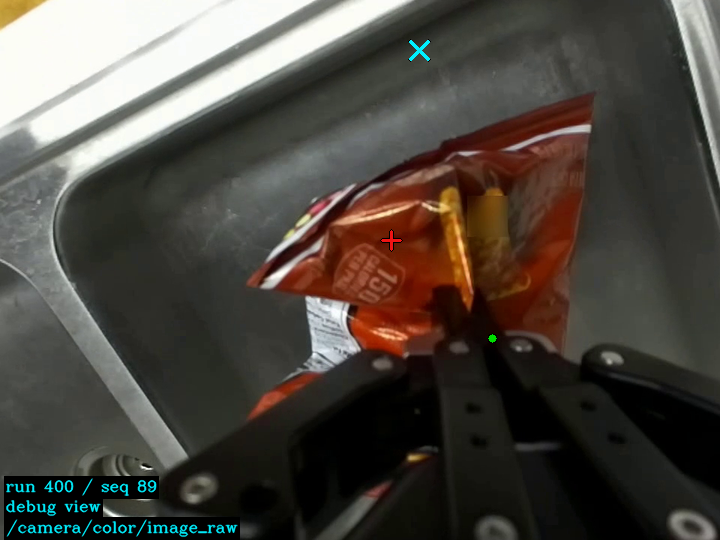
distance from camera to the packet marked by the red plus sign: 15.9cm
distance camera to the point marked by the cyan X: 37.6cm
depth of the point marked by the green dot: 13.1cm
